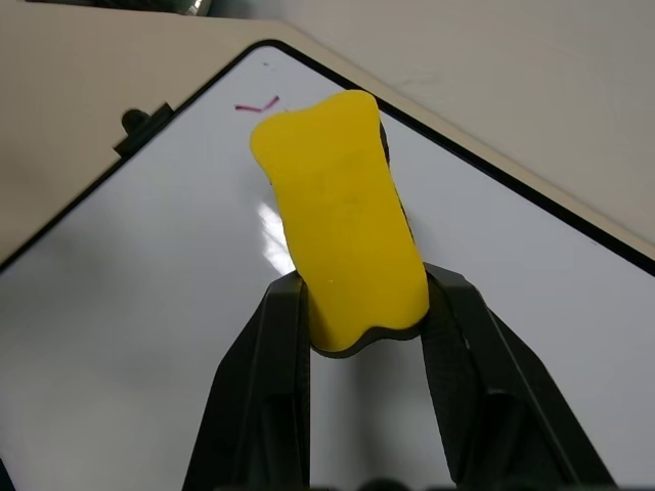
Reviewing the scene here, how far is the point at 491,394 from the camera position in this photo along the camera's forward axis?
2.43 inches

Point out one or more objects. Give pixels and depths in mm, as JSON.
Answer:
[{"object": "dark underside", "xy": [377, 336], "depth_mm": 88}]

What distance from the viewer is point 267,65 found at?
0.621ft

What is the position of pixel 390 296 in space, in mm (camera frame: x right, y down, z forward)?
(15, 11, 89)

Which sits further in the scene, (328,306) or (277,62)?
(277,62)

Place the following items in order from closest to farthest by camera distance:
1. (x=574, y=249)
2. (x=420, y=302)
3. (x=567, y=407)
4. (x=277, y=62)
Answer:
(x=567, y=407) < (x=420, y=302) < (x=574, y=249) < (x=277, y=62)

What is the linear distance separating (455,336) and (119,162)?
16.7 centimetres

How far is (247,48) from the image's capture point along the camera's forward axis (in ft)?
0.649

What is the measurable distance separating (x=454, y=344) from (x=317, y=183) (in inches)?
2.00

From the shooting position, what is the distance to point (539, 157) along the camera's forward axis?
0.157m

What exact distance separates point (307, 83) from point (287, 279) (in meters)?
0.121

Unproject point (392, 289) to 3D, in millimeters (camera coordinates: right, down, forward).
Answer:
(15, 10, 89)

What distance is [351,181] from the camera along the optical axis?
10.0 centimetres

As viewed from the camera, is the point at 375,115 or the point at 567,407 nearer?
the point at 567,407

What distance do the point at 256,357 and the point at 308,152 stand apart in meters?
0.057

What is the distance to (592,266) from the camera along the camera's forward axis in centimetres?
13.4

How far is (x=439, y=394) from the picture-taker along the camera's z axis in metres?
0.080

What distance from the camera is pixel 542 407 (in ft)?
0.201
